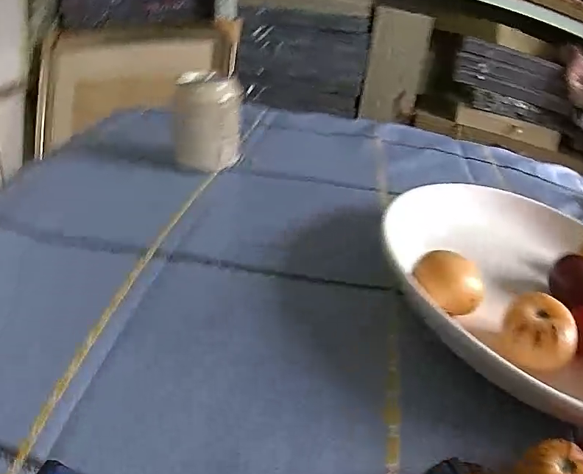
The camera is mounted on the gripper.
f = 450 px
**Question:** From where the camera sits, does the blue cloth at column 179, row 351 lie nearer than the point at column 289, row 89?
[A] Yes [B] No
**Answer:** A

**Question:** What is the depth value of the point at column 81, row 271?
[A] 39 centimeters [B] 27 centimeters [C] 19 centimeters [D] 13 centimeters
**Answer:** B

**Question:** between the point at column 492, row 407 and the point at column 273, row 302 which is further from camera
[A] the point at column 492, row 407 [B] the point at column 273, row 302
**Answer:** B

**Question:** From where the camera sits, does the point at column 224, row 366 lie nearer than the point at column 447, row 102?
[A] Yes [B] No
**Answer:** A

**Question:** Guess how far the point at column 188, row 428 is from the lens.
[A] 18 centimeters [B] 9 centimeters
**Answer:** A

